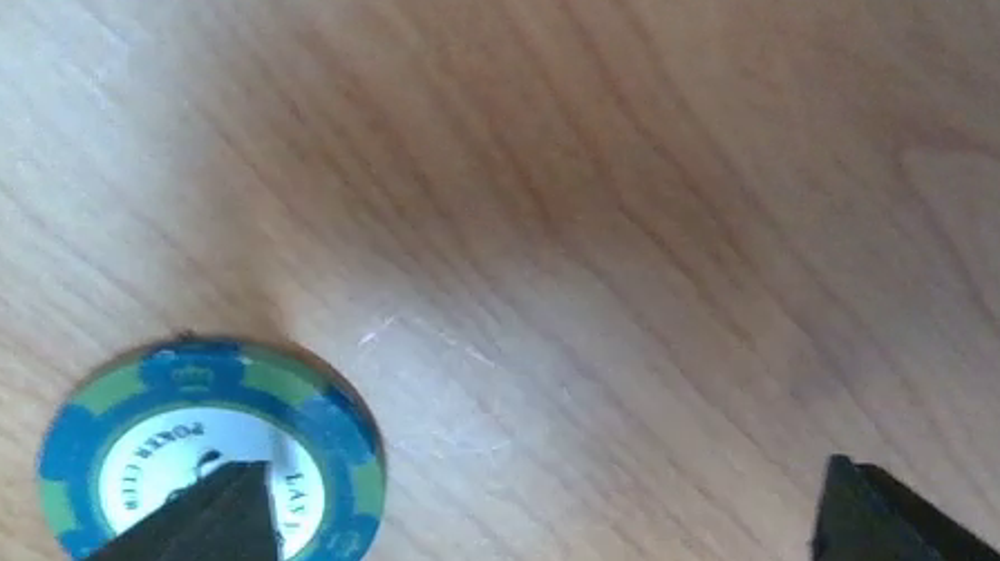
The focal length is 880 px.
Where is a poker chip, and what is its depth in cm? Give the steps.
Pixel: (182, 410)
Edges: (51, 426), (381, 500)
Span in the image = √((381 − 51)² + (500 − 426)²) = 338 px
Physical span ≈ 3.8 cm
Depth = focal length × physical span / span in the image = 880 × 3.8 / 338 = 9.9 cm
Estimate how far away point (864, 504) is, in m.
0.08
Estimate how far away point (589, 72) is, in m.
0.09
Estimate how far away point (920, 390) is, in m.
0.11
